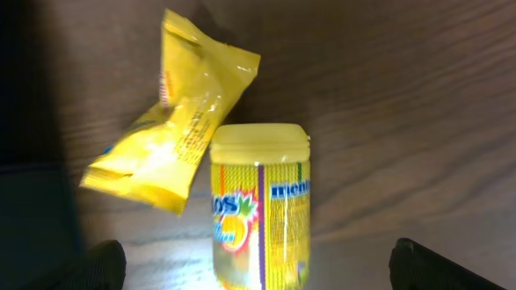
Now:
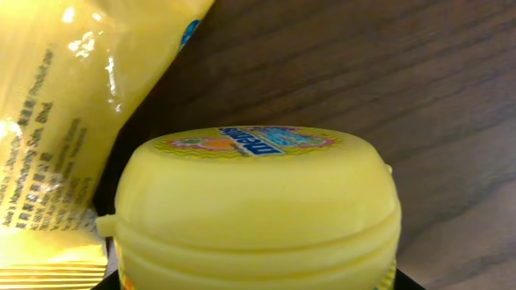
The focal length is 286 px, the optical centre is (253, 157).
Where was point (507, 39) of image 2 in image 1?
[378, 106]
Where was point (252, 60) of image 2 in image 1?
[268, 100]
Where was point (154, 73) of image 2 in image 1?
[231, 99]
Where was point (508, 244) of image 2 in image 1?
[381, 203]
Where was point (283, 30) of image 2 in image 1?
[283, 89]
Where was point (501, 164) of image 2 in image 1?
[377, 161]
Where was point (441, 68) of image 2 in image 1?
[350, 114]
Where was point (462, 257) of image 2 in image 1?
[360, 207]
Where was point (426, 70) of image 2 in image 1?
[344, 114]
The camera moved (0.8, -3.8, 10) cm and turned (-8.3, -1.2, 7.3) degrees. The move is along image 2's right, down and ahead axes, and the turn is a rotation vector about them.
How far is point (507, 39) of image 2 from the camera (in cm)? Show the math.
Same point in image 1: (378, 106)
Lens distortion: small
Corrected for the turn = (378, 106) rotated by (8.3, 1.2, -7.3) degrees = (380, 44)
Parallax in x = 380 - 507 = -127 px
Pixels from centre = 380 - 253 = 127 px
Depth = (focal length * move right - pixels from centre * move ahead) / parallax = (286 * 0.8 - 127 * 10) / (-127) = (228.8 - 1270) / (-127) = -1041.2 / (-127) = 8.2 cm
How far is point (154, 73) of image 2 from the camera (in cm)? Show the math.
Same point in image 1: (231, 99)
Lens distortion: small
Corrected for the turn = (231, 99) rotated by (8.3, 1.2, -7.3) degrees = (226, 58)
Parallax in x = 226 - 154 = 72 px
Pixels from centre = 226 - 253 = -27 px
Depth = (focal length * move right - pixels from centre * move ahead) / parallax = (286 * 0.8 - (-27) * 10) / 72 = (228.8 - (-270)) / 72 = 498.8 / 72 = 6.9 cm
